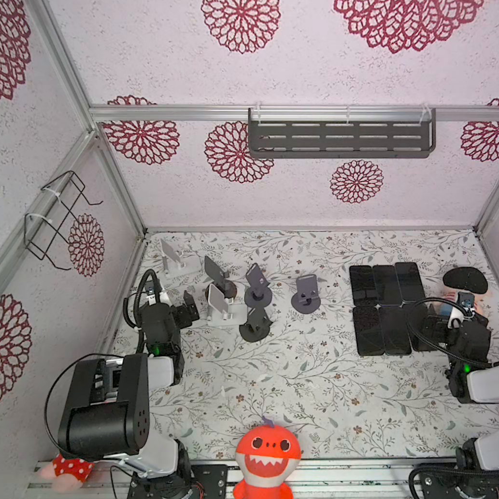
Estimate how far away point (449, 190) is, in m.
1.17
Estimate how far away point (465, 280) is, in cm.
98.4
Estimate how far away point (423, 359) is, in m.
0.94
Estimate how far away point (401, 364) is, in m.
0.93
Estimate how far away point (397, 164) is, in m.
1.10
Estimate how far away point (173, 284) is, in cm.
109.6
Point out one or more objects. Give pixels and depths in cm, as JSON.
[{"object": "white front middle stand", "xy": [217, 300], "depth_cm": 98.2}, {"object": "front middle blue phone", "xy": [386, 278], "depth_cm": 109.7}, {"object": "black front left stand", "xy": [258, 326], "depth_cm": 95.2}, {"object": "purple back middle stand", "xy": [306, 300], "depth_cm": 100.4}]
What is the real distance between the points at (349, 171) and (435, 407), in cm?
70.2
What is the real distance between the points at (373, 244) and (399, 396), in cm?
50.4
